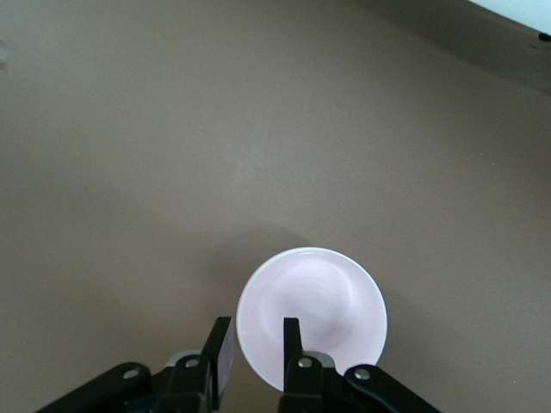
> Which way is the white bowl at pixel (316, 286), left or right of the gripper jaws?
right
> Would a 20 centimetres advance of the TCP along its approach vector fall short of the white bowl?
no
